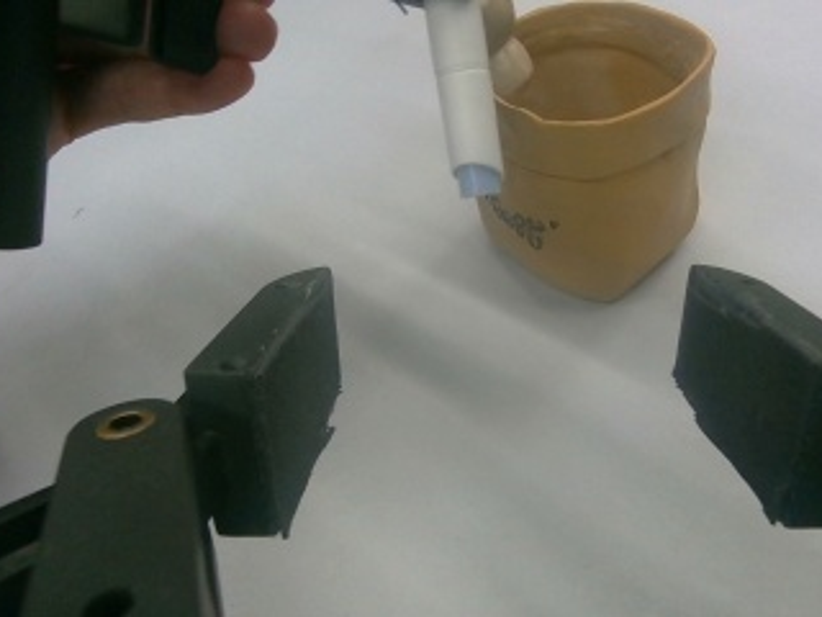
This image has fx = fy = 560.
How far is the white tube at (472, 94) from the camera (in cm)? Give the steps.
Physical size ≈ 1.2 cm
Edges: (441, 100), (491, 92)
Size in the image = sqrt((491 - 441)^2 + (100 - 92)^2) = 51 px
Depth = focal length * physical size / size in the image = 560 * 1.2 / 51 = 13.2 cm
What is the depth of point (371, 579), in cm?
16.0
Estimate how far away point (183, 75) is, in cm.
15.4
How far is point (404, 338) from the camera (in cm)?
21.5
